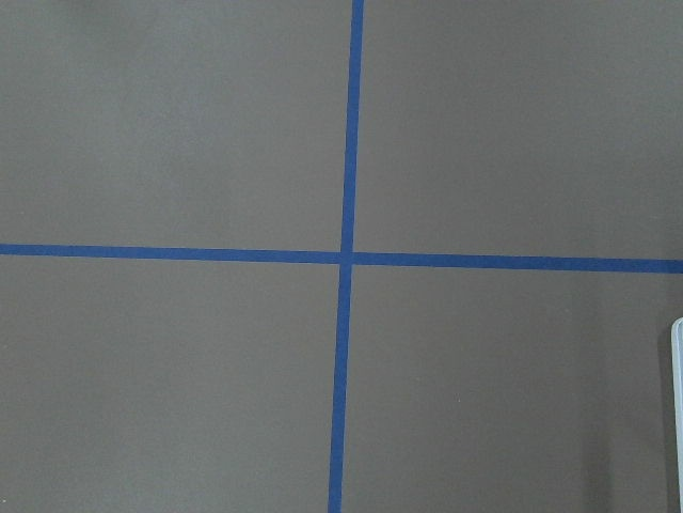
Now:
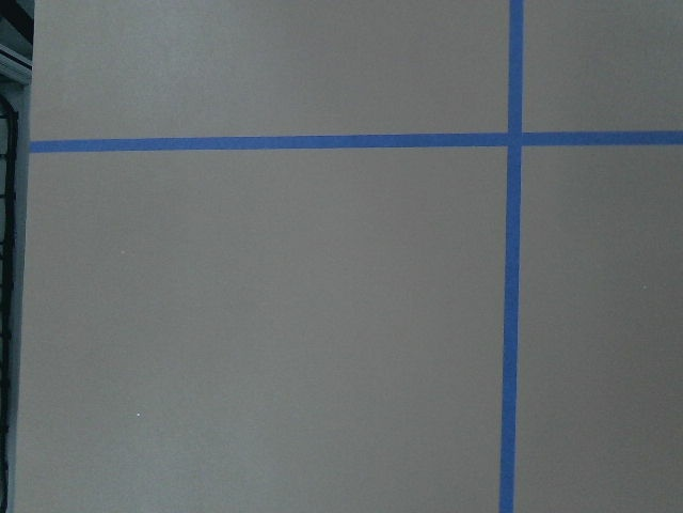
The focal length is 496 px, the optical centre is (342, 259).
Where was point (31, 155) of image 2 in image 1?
out of view
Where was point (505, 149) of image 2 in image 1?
[337, 266]
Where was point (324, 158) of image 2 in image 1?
[183, 268]
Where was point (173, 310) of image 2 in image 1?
[44, 401]
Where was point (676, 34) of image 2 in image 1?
[487, 169]
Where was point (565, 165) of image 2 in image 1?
[388, 282]
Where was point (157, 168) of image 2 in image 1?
[43, 271]
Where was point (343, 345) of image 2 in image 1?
[188, 442]
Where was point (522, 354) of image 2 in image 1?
[346, 459]
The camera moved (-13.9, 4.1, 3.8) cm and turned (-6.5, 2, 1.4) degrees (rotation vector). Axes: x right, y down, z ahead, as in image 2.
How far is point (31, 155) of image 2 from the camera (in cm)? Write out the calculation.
In image 1: out of view, so can't triangulate
Depth ≈ 41.7 cm
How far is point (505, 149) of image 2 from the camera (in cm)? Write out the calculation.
In image 1: (337, 266)
Lens distortion: small
Corrected for the turn = (337, 266) rotated by (6.5, -2, -1.4) degrees = (319, 210)
Disparity in x = 319 - 505 = -186 px
Pixels from centre = 319 - 342 = -23 px
Depth = (focal length * move right - pixels from centre * move ahead) / disparity = (496 * (-13.9) - (-23) * 3.8) / (-186) = (-6894.4 - (-87.4)) / (-186) = -6807 / (-186) = 36.6 cm
